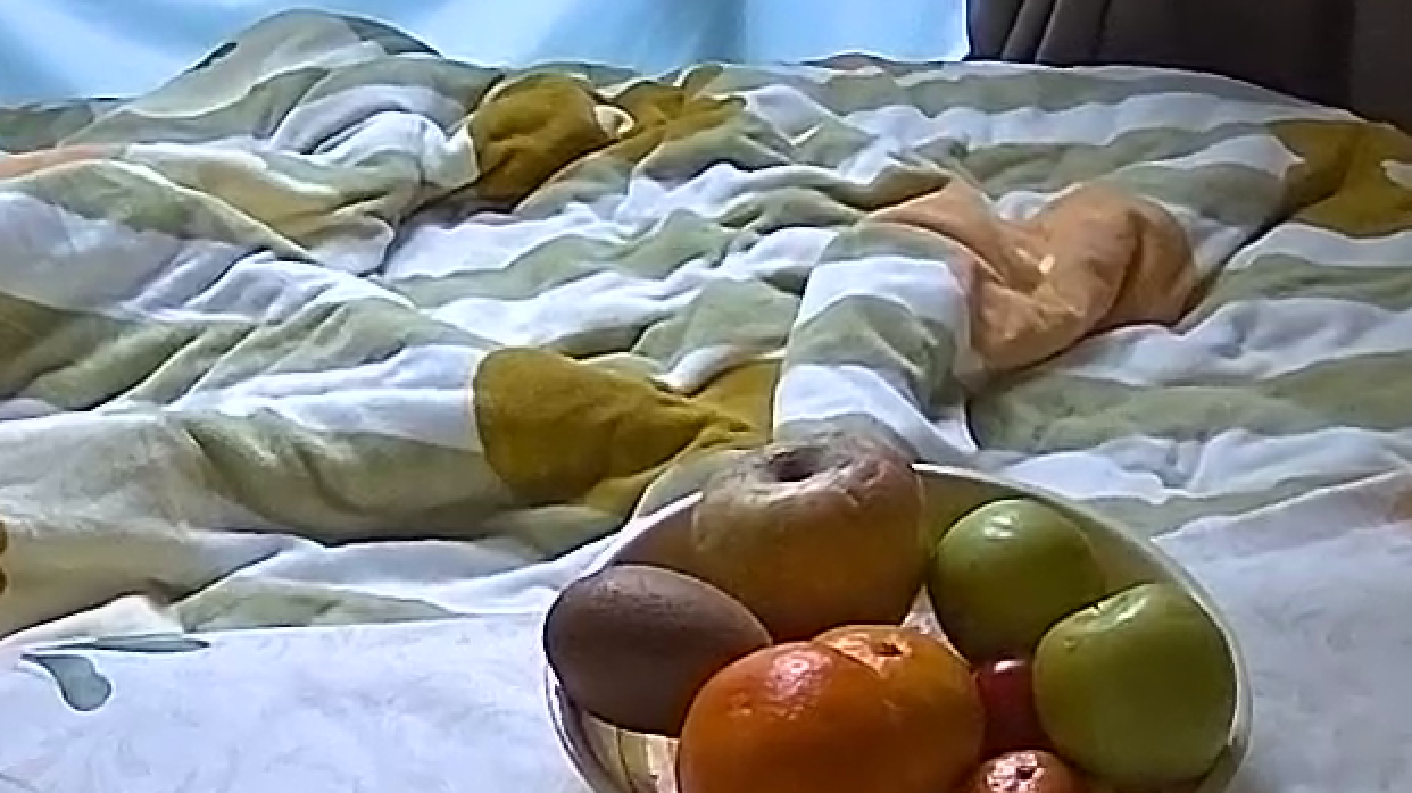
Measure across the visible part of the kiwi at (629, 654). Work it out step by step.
Physical size ≈ 4.5 cm
Edges: (576, 706), (703, 583)
Size in the image = √((703 - 576)² + (706 - 583)²) = 177 px
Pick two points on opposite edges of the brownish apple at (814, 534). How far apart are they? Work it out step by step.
Physical size ≈ 6.6 cm
Edges: (694, 553), (923, 518)
Size in the image = √((923 - 694)² + (553 - 518)²) = 232 px
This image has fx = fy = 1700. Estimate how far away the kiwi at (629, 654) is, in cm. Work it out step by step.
Depth = focal length · physical size / size in the image = 1700 · 4.5 / 177 = 43.2 cm
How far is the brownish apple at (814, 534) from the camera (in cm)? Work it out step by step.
Depth = focal length · physical size / size in the image = 1700 · 6.6 / 232 = 48.4 cm
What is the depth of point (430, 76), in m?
1.362
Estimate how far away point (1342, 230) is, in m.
1.134
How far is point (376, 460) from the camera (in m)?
0.899
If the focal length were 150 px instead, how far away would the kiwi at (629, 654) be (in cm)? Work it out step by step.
Depth = focal length · physical size / size in the image = 150 · 4.5 / 177 = 3.8 cm
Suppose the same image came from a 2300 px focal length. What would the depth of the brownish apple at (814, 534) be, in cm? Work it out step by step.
Depth = focal length · physical size / size in the image = 2300 · 6.6 / 232 = 65.4 cm
